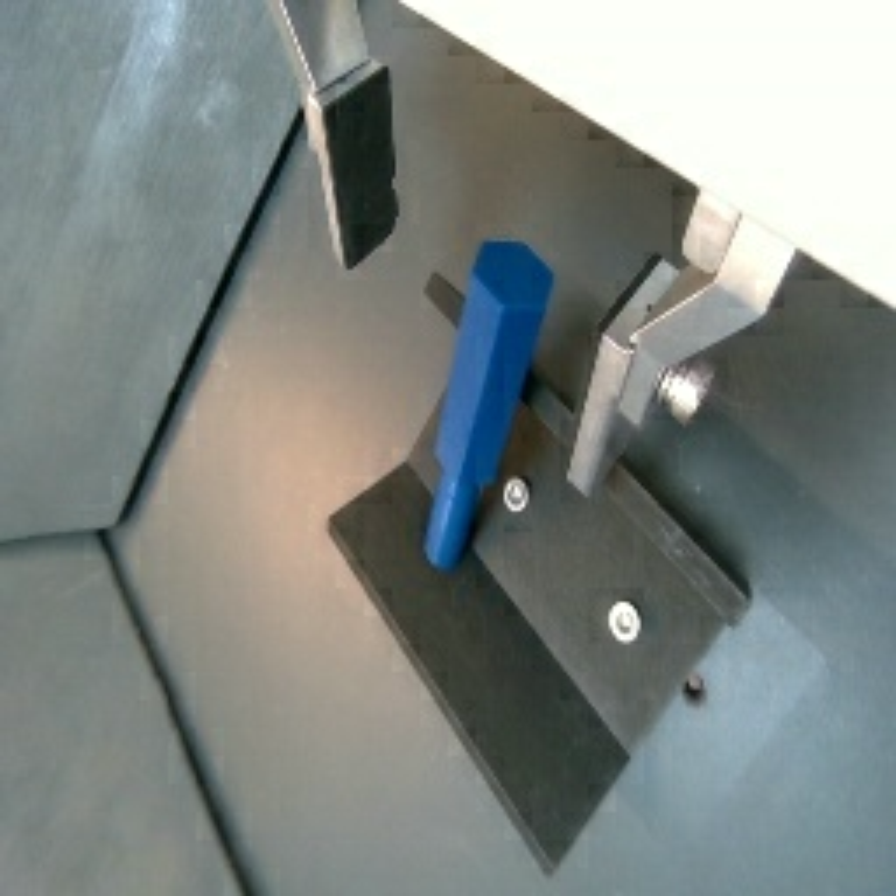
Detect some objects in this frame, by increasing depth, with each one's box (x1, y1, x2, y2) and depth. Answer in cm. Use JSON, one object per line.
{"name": "blue plastic peg", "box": [424, 242, 553, 570], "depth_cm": 13.3}
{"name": "black metal bracket", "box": [329, 371, 749, 872], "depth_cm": 19.5}

